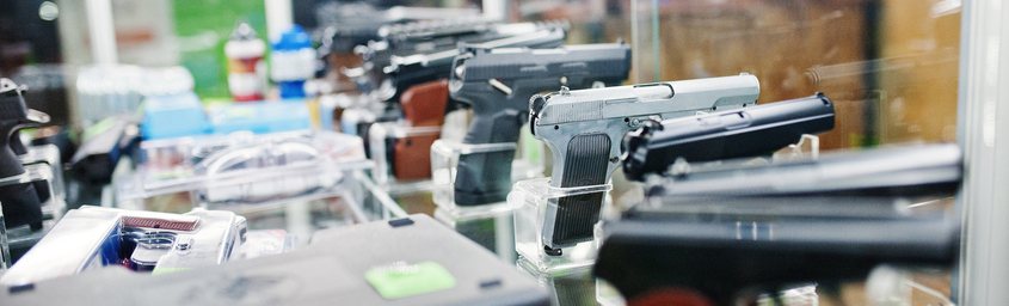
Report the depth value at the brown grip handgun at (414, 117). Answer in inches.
36.1
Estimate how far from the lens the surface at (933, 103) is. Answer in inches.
20.0
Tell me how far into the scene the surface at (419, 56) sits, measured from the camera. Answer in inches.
35.6
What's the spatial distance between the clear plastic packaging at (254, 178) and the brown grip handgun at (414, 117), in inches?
8.2
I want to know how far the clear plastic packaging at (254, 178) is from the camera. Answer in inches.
30.4
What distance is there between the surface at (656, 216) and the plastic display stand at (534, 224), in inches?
7.6
